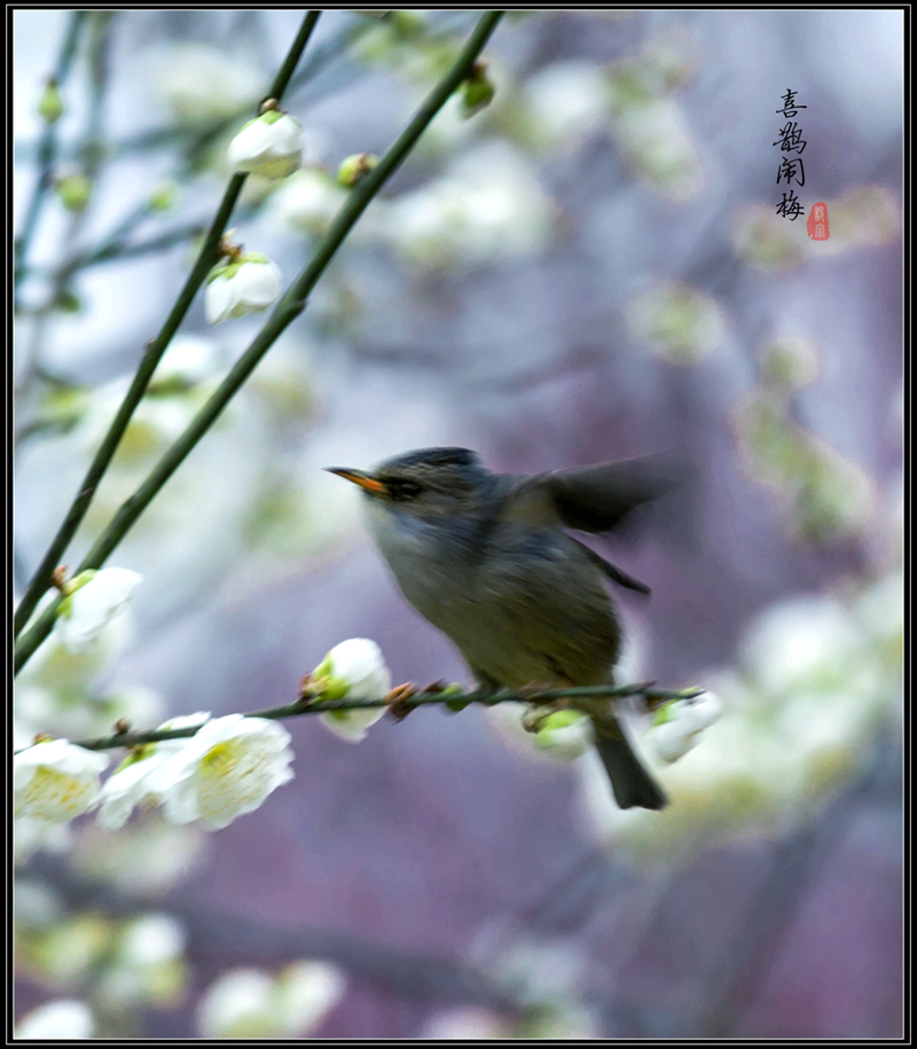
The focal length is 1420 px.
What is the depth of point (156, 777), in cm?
39.9
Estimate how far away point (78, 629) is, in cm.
40.1
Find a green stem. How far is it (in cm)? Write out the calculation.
Position in the image: (267, 333)
Endpoints: (15, 672), (501, 12)
Size in the image = sqrt((501 - 15)**2 + (672 - 12)**2) = 820 px
True size ~ 23.6 cm
Distance = focal length * true size / size in the image = 1420 * 23.6 / 820 = 40.9 cm
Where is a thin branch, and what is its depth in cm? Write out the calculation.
Position in the image: (407, 704)
Endpoints: (77, 745), (700, 690)
Size in the image = sqrt((700 - 77)**2 + (745 - 690)**2) = 625 px
True size ~ 17.5 cm
Distance = focal length * true size / size in the image = 1420 * 17.5 / 625 = 39.8 cm
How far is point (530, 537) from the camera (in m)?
0.551
